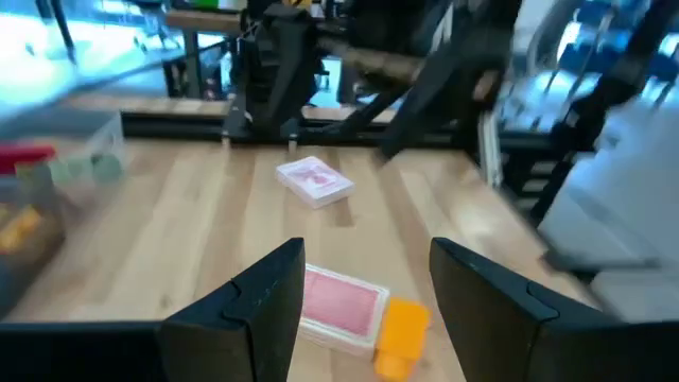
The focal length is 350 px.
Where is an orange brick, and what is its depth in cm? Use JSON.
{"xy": [402, 329], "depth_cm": 26.1}
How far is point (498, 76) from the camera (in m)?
0.205
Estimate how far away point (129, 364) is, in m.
0.036
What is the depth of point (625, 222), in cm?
205.4
